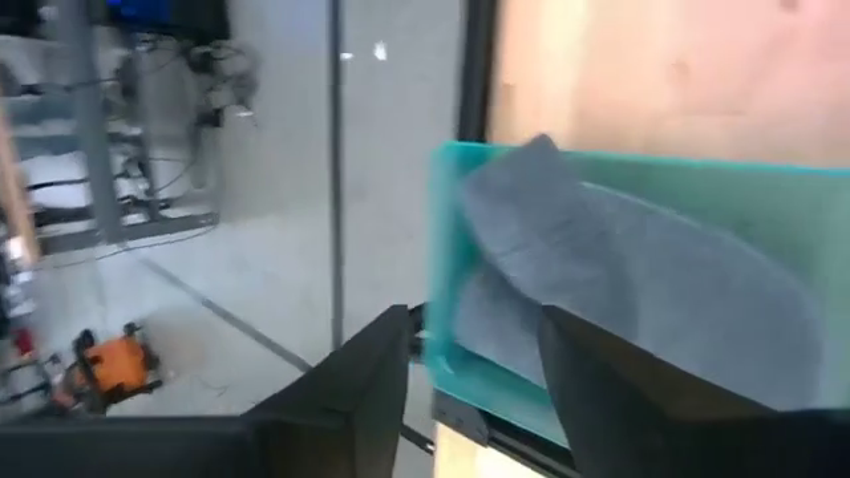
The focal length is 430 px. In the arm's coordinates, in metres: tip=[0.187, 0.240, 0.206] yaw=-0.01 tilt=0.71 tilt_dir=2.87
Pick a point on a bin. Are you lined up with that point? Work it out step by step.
Bin: at (797, 213)
Spot straight below the gripper: (637, 237)
Gap right in the picture ≈ 0.065 m
Gap up in the picture ≈ 0.013 m
Picture right, in the arm's axes = (cos(yaw), sin(yaw)) = (cos(-0.01), sin(-0.01)) = (1.000, -0.010)
Picture up, in the arm's axes = (-sin(yaw), cos(yaw)) = (0.010, 1.000)
Move = gap right × picture right + gap up × picture up = 0.065 × (1.000, -0.010) + 0.013 × (0.010, 1.000) = (0.065, 0.012) m
Target = tip + move = (0.187, 0.240) + (0.065, 0.012) = (0.252, 0.252) m
Length of the move = √(0.065² + 0.012²) = 0.066 m
Lined up (within 0.02 m)? 0.066 ≥ 0.02, so no
